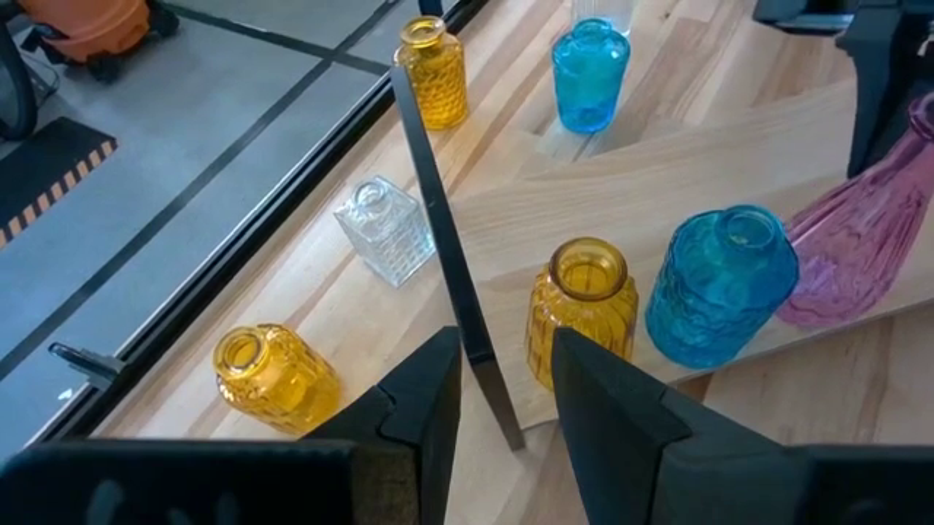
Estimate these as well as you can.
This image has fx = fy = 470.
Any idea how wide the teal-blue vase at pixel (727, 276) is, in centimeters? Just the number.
6.3
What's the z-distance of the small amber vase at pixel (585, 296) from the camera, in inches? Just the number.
8.5
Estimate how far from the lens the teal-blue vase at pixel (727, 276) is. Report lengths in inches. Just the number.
9.1
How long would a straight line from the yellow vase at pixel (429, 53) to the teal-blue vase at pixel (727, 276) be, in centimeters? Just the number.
34.3
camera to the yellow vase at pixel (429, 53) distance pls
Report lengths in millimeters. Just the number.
448
